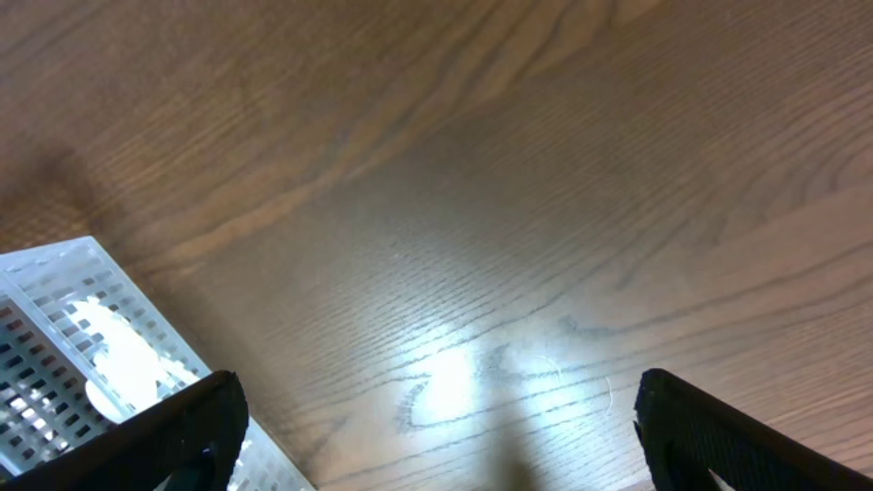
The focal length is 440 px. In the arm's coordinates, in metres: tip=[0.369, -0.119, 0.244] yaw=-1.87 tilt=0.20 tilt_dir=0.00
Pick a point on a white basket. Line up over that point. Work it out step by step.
White basket: at (59, 274)
Where the gripper would land: (453, 209)
Offset right in the picture ≈ -0.288 m
Offset up in the picture ≈ -0.045 m
Picture right, in the arm's axes = (cos(yaw), sin(yaw)) = (cos(-1.87), sin(-1.87)) = (-0.295, -0.956)
Picture up, in the arm's axes = (-sin(yaw), cos(yaw)) = (0.956, -0.295)
Move = offset right × picture right + offset up × picture up = -0.288 × (-0.295, -0.956) + (-0.045) × (0.956, -0.295) = (0.042, 0.289) m
New position = tip + move = (0.369, -0.119) + (0.042, 0.289) = (0.411, 0.170) m
Length of the move = √(0.042² + 0.289²) = 0.292 m
Lined up before moving (within 0.02 m)? 0.292 ≥ 0.02, so no
